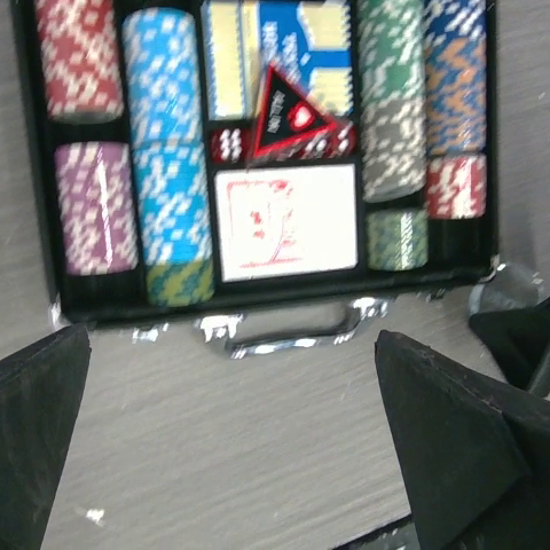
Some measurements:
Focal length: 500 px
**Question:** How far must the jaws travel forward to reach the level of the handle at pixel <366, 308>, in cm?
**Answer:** 11.2cm

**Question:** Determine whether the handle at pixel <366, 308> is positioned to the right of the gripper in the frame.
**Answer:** Yep

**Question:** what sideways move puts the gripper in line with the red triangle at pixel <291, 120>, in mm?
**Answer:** Right: 35mm

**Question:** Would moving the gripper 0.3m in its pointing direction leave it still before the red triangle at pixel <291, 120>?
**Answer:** Nope

